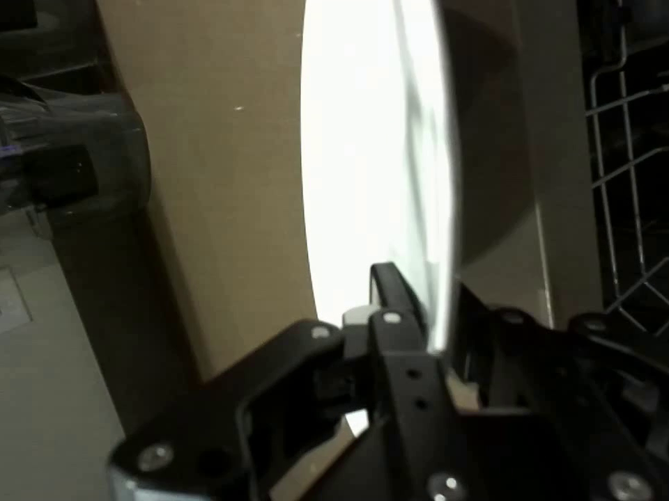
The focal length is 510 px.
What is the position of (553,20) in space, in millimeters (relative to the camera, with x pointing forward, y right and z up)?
(196, 83, 87)

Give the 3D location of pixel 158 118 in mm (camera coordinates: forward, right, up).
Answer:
(493, -171, 128)

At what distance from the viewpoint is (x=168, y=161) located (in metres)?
0.51

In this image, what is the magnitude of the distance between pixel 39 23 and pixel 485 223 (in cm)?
52.1

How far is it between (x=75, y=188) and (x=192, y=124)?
0.573 ft

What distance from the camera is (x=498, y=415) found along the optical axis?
0.319ft

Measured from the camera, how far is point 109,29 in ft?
1.68

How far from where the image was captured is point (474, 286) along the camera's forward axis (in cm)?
24.1

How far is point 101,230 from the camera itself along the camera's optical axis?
0.65 meters

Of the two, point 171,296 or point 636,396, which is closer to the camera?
point 636,396

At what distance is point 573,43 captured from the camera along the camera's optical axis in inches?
8.07

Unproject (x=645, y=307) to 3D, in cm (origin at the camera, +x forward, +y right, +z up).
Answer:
(43.9, 26.4, -4.9)

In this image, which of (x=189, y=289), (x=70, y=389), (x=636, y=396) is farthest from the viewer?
(x=70, y=389)

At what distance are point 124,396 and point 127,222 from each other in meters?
0.24

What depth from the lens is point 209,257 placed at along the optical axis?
0.50 m

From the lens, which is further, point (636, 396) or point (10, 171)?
point (10, 171)

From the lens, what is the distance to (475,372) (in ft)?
0.43

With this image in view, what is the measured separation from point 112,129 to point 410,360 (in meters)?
0.50

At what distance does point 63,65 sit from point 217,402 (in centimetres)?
57.6

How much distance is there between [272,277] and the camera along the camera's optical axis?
0.41 m

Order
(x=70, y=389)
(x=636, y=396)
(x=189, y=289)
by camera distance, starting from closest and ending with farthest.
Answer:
(x=636, y=396) < (x=189, y=289) < (x=70, y=389)

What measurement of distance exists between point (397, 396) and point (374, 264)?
0.08 m

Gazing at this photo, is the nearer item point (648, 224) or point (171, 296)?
point (648, 224)
